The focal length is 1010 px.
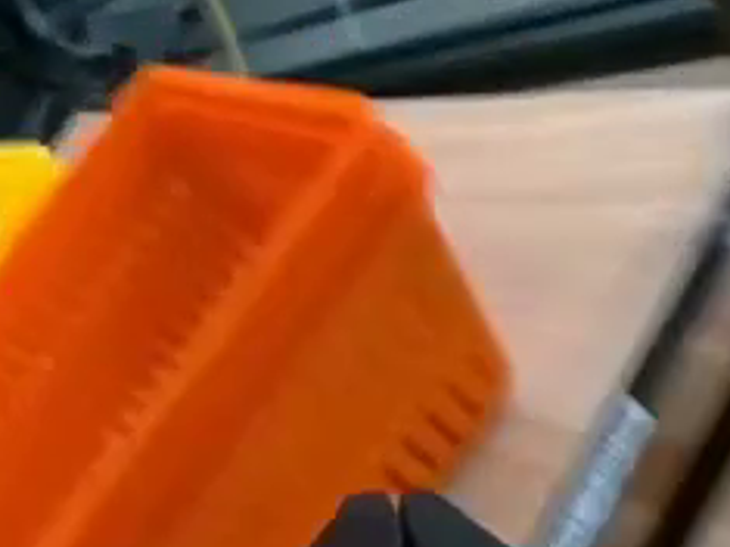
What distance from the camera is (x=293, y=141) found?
9.07 inches

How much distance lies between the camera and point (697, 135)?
0.780ft

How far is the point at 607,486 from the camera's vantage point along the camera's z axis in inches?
7.92

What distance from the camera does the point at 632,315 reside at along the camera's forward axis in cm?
21.8

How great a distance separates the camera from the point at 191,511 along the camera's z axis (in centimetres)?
19.9

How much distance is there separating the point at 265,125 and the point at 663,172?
0.09 meters

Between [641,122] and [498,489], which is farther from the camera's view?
[641,122]

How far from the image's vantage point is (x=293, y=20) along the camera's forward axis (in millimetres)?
2857

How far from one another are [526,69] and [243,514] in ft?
0.67

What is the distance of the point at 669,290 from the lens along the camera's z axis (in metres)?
0.22

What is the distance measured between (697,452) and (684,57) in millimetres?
134

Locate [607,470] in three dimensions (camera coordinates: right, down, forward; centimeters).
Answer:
(4.8, 4.0, 20.1)

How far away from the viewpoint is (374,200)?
0.20m

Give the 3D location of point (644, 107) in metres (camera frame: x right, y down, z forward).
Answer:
(0.068, -0.040, 0.254)

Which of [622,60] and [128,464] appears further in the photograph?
[622,60]

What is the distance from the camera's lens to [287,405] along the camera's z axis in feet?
0.67

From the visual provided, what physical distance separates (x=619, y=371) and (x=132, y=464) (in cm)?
10.1

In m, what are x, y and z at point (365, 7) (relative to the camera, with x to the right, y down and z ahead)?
(-0.006, -0.667, 2.619)

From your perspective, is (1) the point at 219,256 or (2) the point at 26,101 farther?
(2) the point at 26,101

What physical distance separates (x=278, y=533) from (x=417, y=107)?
6.24 inches

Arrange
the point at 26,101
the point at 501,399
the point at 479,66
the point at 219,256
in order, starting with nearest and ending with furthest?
the point at 501,399, the point at 219,256, the point at 479,66, the point at 26,101

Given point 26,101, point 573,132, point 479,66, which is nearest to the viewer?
point 573,132

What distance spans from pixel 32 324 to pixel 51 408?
26mm
